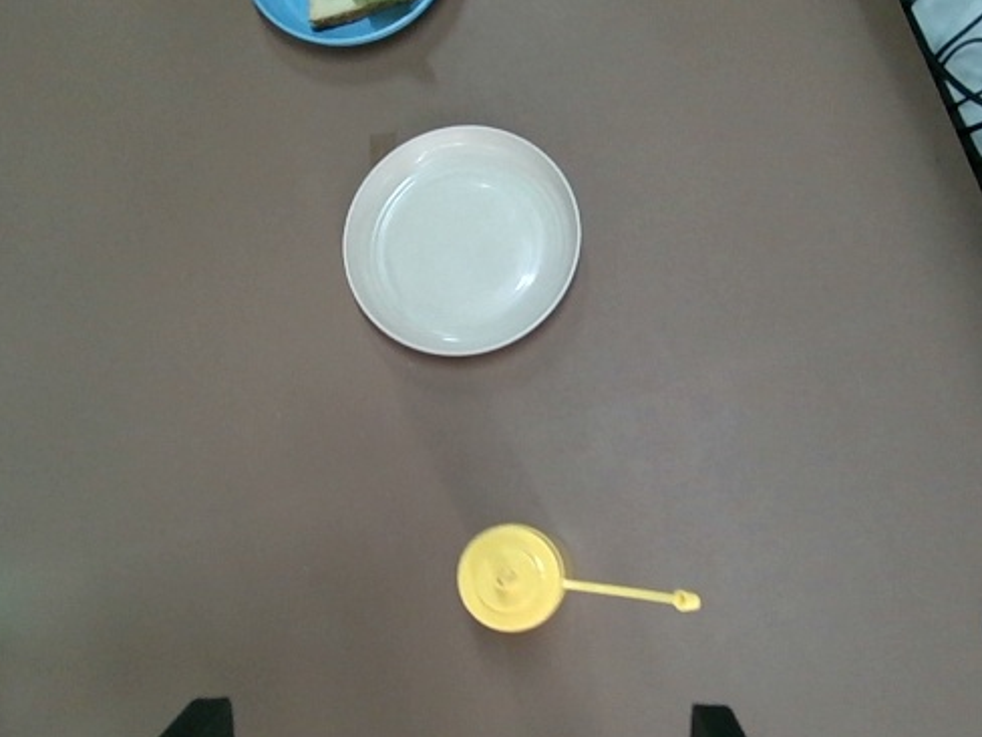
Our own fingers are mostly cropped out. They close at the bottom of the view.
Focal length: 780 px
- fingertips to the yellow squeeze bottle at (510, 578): 29 centimetres
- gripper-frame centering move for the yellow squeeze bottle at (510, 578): right: 1 centimetre and down: 5 centimetres
